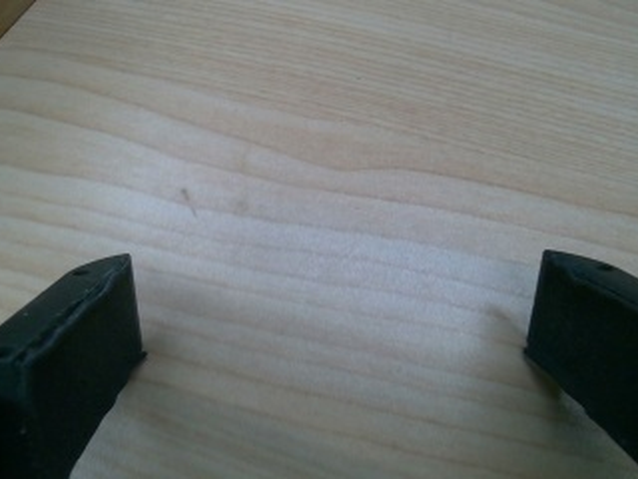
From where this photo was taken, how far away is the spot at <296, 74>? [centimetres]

13.8 cm.

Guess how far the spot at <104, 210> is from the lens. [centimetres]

11.1 cm.

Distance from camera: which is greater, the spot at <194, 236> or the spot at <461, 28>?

The spot at <461, 28>.

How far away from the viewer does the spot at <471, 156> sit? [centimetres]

12.5 cm.

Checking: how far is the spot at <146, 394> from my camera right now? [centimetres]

9.0 cm.

